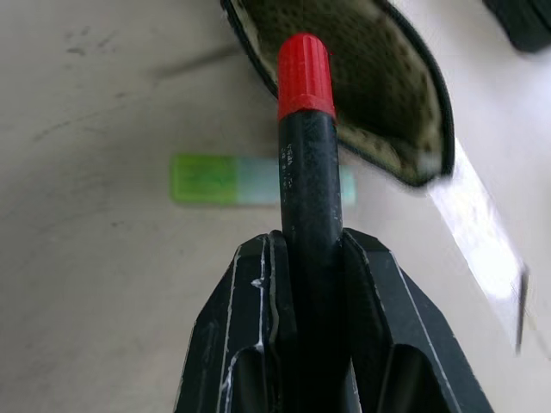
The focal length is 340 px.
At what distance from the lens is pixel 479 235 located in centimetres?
24.3

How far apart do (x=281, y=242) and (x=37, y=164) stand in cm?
13.4

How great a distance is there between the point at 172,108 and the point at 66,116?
5.1cm

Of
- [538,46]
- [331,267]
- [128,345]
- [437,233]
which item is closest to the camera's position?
[331,267]

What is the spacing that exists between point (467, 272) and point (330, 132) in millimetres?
189

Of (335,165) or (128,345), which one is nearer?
(335,165)

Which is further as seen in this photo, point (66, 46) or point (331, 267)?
point (66, 46)

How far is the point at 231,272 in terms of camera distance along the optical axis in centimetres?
7.2

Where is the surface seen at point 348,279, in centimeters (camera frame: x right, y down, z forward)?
(1.8, 1.7, 7.9)

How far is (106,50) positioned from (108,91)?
0.024 metres

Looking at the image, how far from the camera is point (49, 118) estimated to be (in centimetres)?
16.1

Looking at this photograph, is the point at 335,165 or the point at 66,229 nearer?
the point at 335,165

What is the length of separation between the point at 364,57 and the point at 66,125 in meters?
0.151

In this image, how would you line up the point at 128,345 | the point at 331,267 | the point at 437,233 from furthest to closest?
the point at 437,233
the point at 128,345
the point at 331,267

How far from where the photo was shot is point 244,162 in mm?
185

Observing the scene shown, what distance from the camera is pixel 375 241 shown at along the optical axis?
8.4 centimetres

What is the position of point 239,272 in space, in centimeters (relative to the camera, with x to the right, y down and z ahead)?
(-0.7, 1.4, 7.1)

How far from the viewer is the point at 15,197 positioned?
0.149 metres

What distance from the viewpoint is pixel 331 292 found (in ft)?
0.259

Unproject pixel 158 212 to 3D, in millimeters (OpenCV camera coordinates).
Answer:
(-56, 3, 168)

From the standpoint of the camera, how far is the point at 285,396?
0.203 ft

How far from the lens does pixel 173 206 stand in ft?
0.560

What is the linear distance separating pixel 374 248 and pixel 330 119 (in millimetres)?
42
